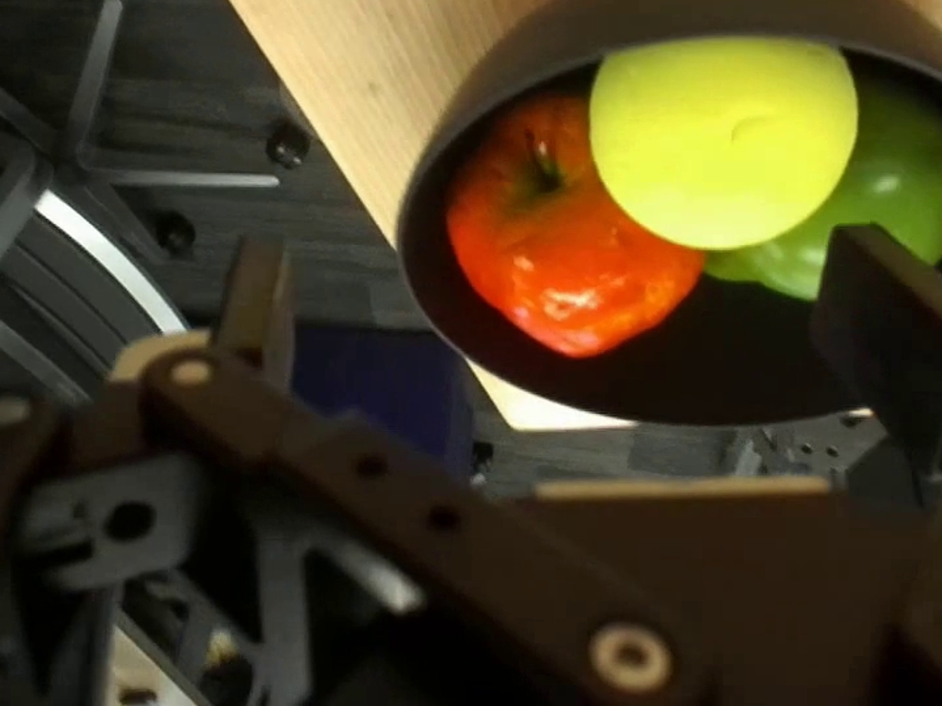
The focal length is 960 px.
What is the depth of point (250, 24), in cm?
30.9
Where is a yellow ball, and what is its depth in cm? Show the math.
Location: (719, 111)
Edge pixels: (591, 144), (853, 144)
Size in the image = 853 − 591 = 262 px
Real size ≈ 6.0 cm
Depth = focal length × real size / size in the image = 960 × 6.0 / 262 = 22.0 cm
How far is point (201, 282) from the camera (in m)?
2.008
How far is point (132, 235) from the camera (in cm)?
181.8
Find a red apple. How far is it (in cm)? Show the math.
Location: (581, 275)
Edge pixels: (486, 137), (636, 334)
Size in the image = √((636 − 486)² + (334 − 137)²) = 248 px
Real size ≈ 7.2 cm
Depth = focal length × real size / size in the image = 960 × 7.2 / 248 = 27.9 cm
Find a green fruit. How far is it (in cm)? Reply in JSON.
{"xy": [900, 190], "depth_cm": 24.5}
